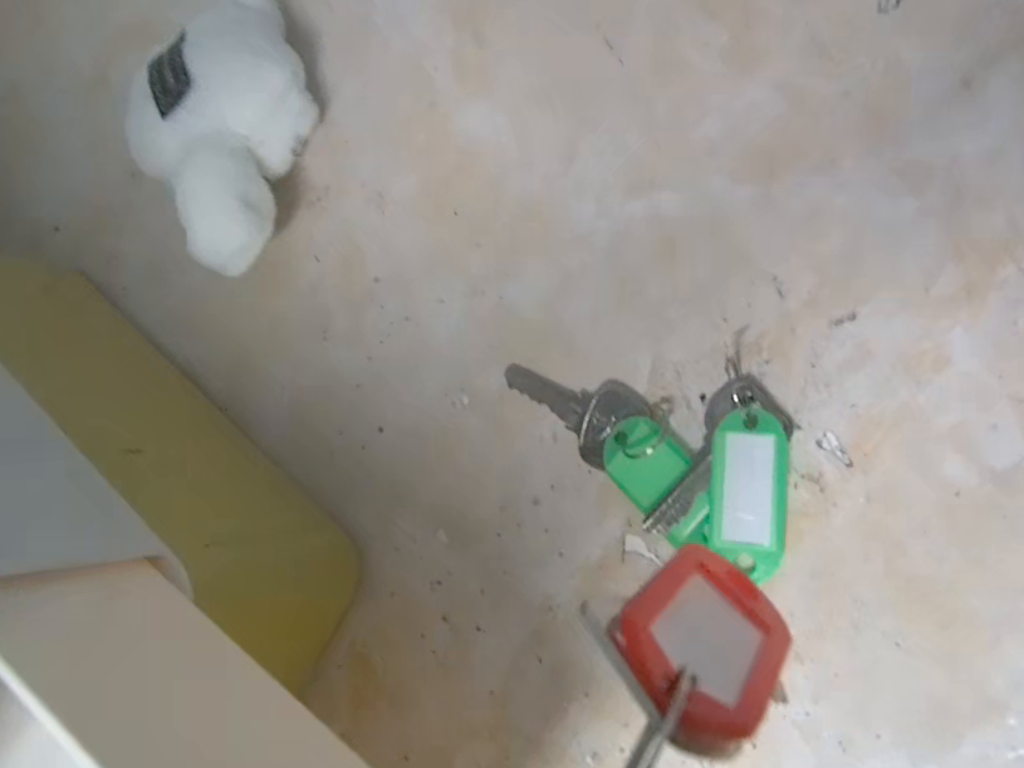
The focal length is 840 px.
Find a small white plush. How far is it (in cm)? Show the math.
Location: (224, 118)
Opposite edges: (151, 178), (309, 83)
Apparent size = √((309 − 151)² + (178 − 83)²) = 184 px
Physical size ≈ 6.4 cm
Depth = focal length × physical size ÷ apparent size = 840 × 6.4 ÷ 184 = 29.2 cm
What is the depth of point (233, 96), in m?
0.292
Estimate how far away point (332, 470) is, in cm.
31.0
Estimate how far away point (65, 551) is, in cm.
21.8
